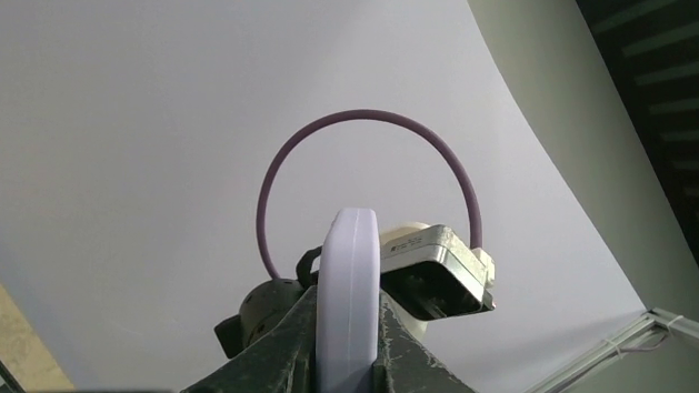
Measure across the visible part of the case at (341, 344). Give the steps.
Real span ≈ 1.2 cm
Opposite edges: (316, 343), (377, 346)
Span in the image = √((377 − 316)² + (346 − 343)²) = 61 px
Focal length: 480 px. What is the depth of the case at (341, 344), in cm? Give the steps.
Distance = focal length × real span / span in the image = 480 × 1.2 / 61 = 9.4 cm
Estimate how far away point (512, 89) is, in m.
2.176
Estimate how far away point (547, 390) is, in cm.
85.9
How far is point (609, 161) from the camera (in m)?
2.288
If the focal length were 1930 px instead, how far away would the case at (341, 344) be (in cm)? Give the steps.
Distance = focal length × real span / span in the image = 1930 × 1.2 / 61 = 38.0 cm
